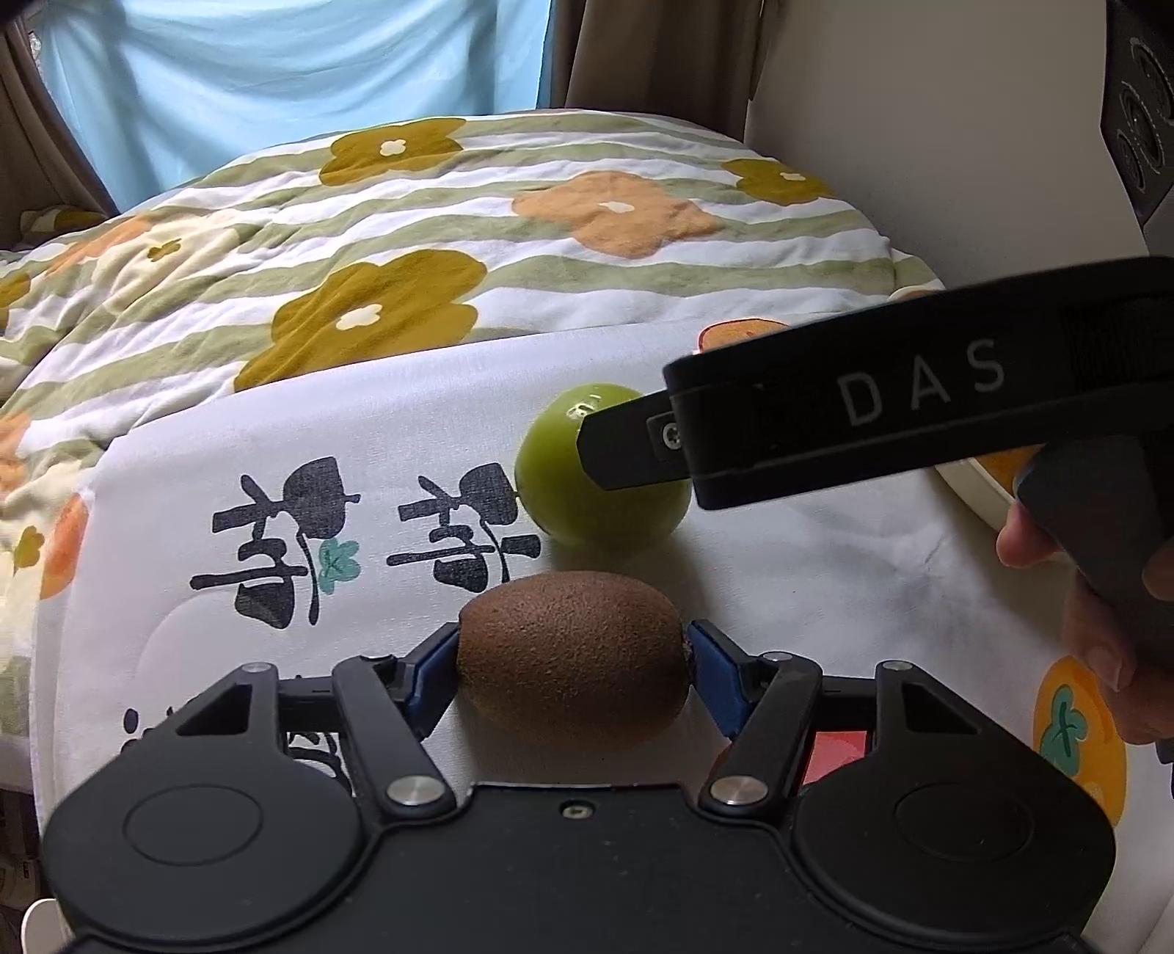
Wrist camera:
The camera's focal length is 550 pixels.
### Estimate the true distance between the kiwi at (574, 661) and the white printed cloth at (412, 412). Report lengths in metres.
0.143

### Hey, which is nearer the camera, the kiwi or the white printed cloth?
kiwi

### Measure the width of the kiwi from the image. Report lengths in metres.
0.057

